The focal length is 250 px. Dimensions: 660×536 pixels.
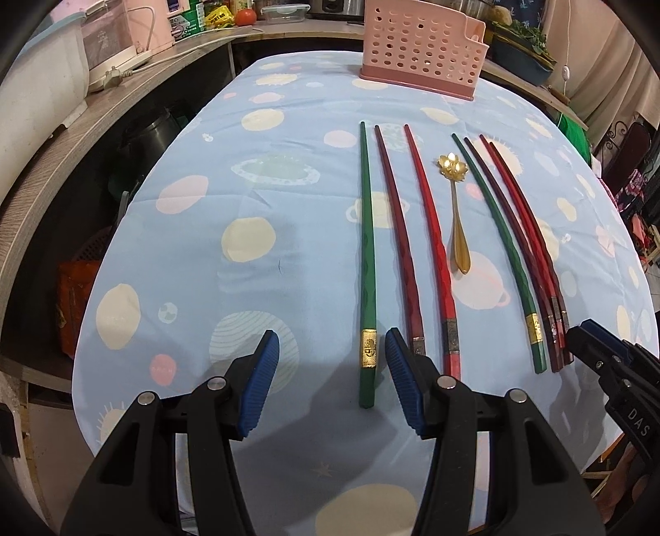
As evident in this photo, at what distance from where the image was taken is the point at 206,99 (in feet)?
1.650

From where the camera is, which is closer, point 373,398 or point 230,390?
point 230,390

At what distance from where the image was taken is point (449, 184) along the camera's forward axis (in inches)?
7.23

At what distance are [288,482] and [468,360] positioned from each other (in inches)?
4.51

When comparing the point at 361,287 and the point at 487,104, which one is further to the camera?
the point at 487,104

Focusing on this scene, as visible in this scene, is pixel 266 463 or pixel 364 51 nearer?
pixel 266 463

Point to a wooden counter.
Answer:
(61,135)

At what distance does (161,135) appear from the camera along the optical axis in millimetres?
383

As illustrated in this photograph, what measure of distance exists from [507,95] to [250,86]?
51.9 cm

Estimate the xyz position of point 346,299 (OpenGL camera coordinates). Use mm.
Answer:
(9, -17, -136)

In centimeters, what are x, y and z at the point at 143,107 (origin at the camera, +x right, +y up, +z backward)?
(-37.8, 32.2, -32.8)

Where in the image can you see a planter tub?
(523, 56)

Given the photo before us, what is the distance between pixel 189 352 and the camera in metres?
0.119

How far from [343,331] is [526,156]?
30.2 cm

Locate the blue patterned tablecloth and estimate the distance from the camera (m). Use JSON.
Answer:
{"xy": [289, 231], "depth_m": 0.156}

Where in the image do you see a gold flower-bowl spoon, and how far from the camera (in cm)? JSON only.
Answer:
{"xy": [456, 206], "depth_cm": 17.3}

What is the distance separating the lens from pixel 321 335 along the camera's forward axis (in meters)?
0.127

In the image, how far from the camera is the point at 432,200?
0.170 metres

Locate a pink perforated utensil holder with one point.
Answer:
(420, 45)

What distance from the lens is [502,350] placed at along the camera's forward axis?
121mm

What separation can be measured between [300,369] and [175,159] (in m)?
0.223

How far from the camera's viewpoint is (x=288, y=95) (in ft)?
0.849
